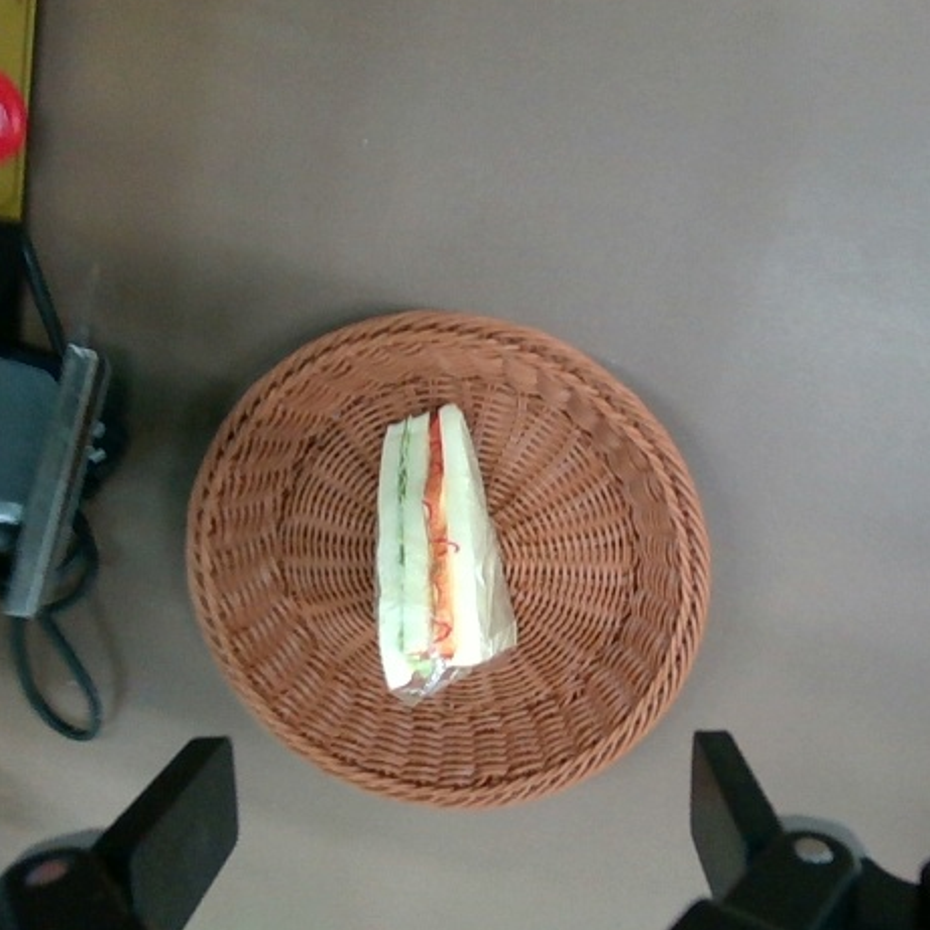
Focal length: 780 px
Operator: which of the basket and the sandwich does the camera see from farther away
Robot: the basket
Operator: 670 millimetres of clearance, enough for the basket? True or false?
Robot: true
